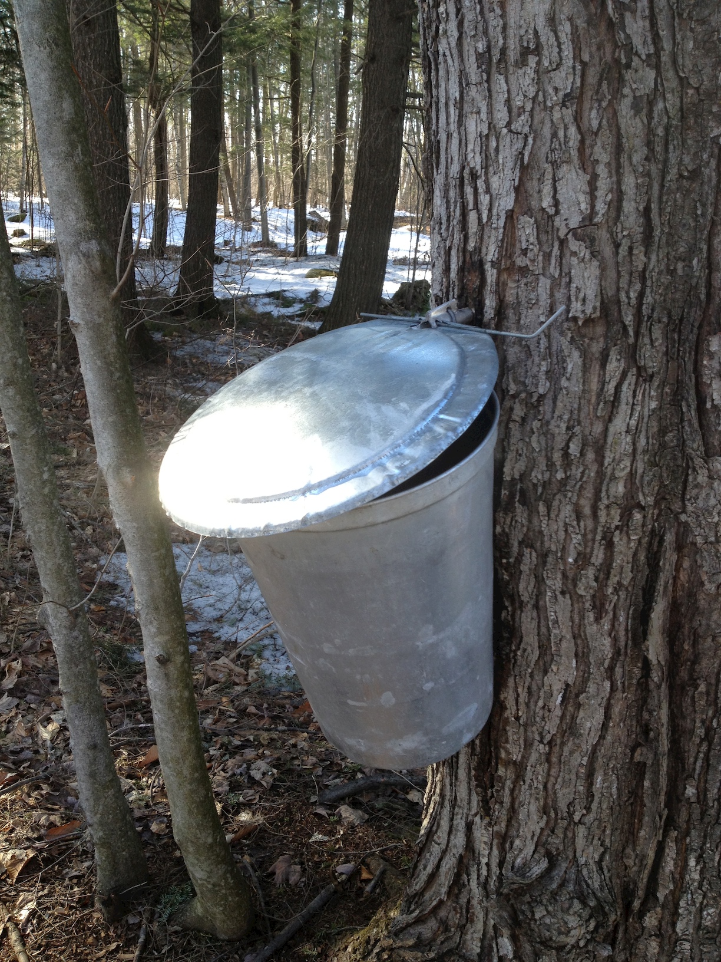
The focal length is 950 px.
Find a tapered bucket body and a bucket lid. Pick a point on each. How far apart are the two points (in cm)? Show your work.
Tapered bucket body: pixel (394, 609), depth ≈ 82.9 cm
Bucket lid: pixel (324, 427), depth ≈ 81.2 cm
Difference in the image plane ≈ 16.9 cm
Depth difference = 82.9 − 81.2 = 1.7 cm
Straight-line distance = √(difference in the image plane² + depth difference²) = √(16.9² + 1.7²) = 17.0 cm
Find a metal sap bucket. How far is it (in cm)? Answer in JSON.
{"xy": [363, 523], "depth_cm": 79.0}
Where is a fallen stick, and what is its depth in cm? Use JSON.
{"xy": [367, 785], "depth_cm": 143.9}
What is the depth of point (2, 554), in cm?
200.6
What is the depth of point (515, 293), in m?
0.926
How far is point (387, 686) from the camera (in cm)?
86.7
